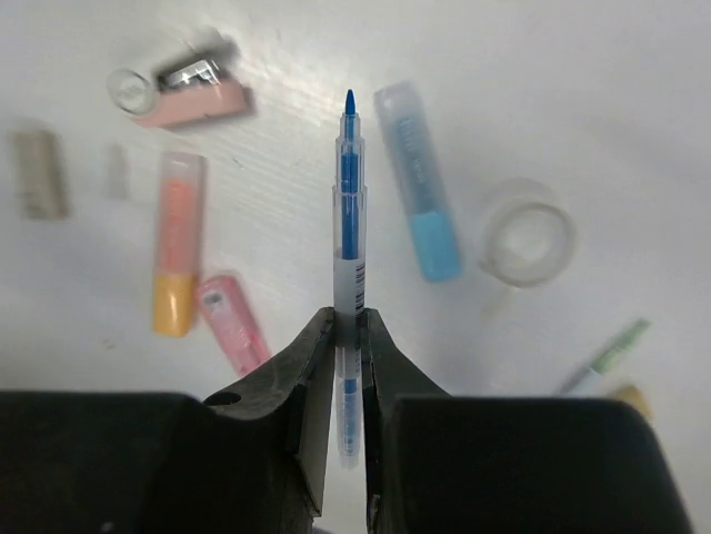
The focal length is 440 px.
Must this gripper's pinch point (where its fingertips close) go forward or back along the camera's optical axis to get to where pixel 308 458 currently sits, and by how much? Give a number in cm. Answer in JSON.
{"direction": "back", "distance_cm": 6.6}

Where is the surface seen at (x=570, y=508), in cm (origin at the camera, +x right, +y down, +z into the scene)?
(1.4, 1.7, 3.0)

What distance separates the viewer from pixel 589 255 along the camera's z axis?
27.3 cm

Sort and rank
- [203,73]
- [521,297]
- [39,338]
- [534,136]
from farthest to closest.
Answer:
[39,338] > [521,297] > [534,136] > [203,73]

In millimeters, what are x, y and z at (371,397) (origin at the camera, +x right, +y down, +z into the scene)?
(1, 24, 77)

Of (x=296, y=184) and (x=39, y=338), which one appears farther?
(x=39, y=338)

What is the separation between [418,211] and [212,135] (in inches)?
5.14

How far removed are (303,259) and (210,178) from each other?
0.248 feet

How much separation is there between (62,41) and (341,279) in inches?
9.39

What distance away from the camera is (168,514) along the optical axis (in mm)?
33

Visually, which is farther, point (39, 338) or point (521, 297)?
point (39, 338)

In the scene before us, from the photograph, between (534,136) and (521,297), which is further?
(521,297)

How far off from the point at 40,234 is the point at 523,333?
0.32 m

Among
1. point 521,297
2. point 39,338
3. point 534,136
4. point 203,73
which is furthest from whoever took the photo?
point 39,338

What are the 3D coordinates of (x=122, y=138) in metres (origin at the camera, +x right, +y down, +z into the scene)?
(-0.146, -0.076, 0.261)

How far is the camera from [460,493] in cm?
3.0

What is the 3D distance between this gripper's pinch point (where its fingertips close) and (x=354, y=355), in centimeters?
1.3

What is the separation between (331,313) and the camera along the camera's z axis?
5.49 inches

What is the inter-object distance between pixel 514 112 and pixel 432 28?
0.07 metres

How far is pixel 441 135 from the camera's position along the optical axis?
10.03 inches

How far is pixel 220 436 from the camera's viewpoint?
0.04 m

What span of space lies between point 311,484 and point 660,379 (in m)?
0.30

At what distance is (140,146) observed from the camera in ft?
0.86

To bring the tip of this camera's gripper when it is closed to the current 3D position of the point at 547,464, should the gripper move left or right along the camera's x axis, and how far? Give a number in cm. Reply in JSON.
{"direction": "right", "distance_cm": 1.9}

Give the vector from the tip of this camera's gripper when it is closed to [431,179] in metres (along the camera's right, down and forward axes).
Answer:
(0.044, -0.068, 0.104)

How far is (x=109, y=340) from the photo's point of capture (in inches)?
11.87

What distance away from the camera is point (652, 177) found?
0.26 meters
